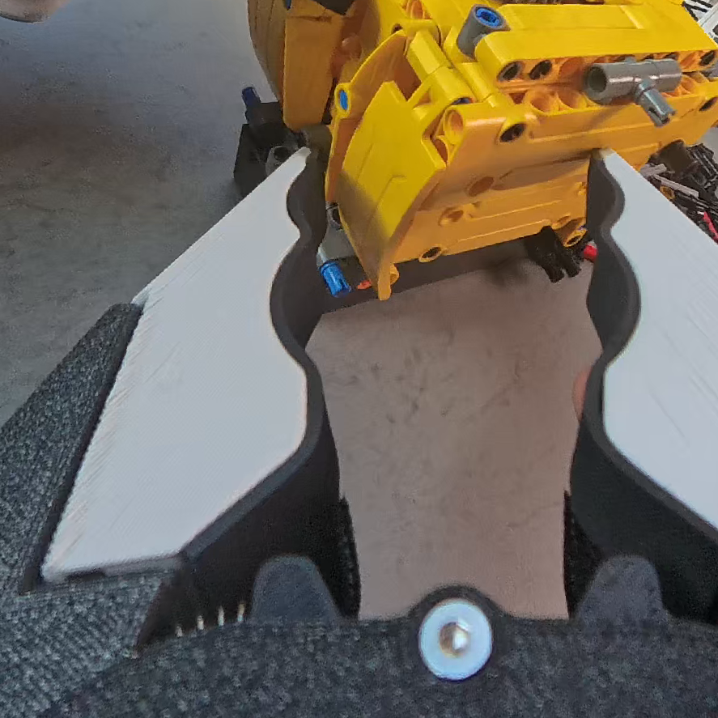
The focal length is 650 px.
closest to lens, pixel column 92, row 489 or pixel column 464, row 25: Pixel column 92, row 489
less depth (pixel column 244, row 176 vs pixel column 139, row 675): Pixel column 139, row 675
measured depth of pixel column 596, row 378: 3 in
pixel column 477, row 277 camera range: 9 in
3D distance between pixel column 464, row 25 and pixel column 596, row 378: 3 in
pixel column 401, row 313 depth from viewpoint: 8 in
d(pixel column 92, row 489, pixel column 477, row 277): 6 in
